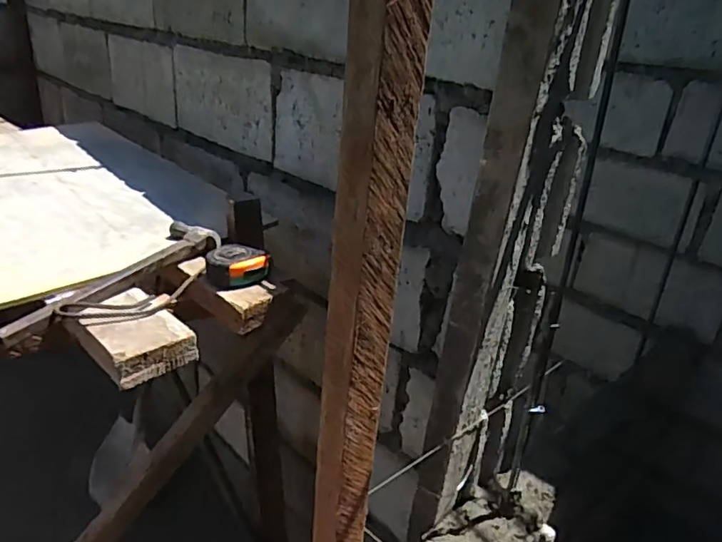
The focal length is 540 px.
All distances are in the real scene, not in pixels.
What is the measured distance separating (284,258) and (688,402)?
1152 mm

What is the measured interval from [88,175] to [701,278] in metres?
1.521

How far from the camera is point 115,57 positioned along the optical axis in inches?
61.25

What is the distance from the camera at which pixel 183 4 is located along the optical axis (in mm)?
1218

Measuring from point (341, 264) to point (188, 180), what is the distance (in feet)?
2.749

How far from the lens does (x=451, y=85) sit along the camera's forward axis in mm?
765

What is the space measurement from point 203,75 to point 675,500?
1.605 metres

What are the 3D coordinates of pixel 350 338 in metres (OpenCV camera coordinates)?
(-0.009, 0.061, 0.488)

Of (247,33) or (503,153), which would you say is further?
(247,33)

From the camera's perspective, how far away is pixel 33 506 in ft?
4.881

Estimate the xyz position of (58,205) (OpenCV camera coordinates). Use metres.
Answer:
(-0.568, -0.123, 1.014)

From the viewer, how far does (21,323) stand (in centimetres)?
68.2

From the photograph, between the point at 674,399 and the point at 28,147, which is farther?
the point at 674,399

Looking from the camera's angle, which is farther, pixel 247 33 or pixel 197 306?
pixel 247 33

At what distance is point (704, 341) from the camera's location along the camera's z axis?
1.435 m

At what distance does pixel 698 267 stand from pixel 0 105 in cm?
252.7

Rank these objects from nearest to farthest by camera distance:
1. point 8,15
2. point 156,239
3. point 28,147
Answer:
point 156,239, point 28,147, point 8,15

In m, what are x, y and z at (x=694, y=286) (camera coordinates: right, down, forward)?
(0.890, 0.041, 1.439)

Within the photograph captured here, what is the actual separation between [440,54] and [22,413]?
1.402 metres

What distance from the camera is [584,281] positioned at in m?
1.620

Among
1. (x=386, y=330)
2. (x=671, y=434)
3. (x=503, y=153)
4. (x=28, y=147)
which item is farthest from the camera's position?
(x=671, y=434)

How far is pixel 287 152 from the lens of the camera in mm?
1071

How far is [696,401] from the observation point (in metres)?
1.439
